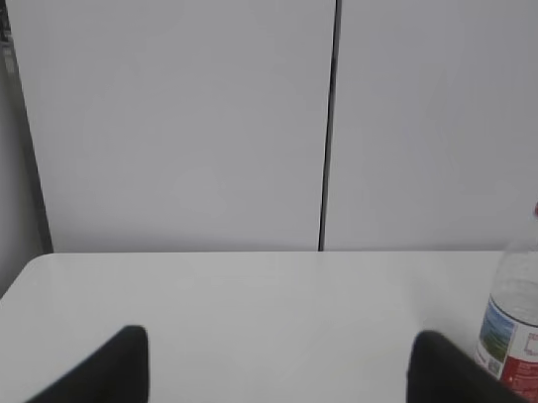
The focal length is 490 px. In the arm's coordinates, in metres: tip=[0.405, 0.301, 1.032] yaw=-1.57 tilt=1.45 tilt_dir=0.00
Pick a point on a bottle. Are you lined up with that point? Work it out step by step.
Bottle: at (532, 302)
Where the gripper would land if it went straight down: below the picture
Error right in the picture ≈ 0.194 m
Error up in the picture ≈ 0.216 m
Picture right, in the arm's axes = (cos(yaw), sin(yaw)) = (cos(-1.57), sin(-1.57)) = (0.001, -1.000)
Picture up, in the arm's axes = (-sin(yaw), cos(yaw)) = (1.000, 0.001)
Move = error right · picture right + error up · picture up = 0.194 · (0.001, -1.000) + 0.216 · (1.000, 0.001) = (0.216, -0.194) m
Target = tip + move = (0.405, 0.301) + (0.216, -0.194) = (0.621, 0.107) m
Distance to move = √(0.216² + (-0.194)²) = 0.290 m
Lined up (within 0.02 m)? 0.290 ≥ 0.02, so no
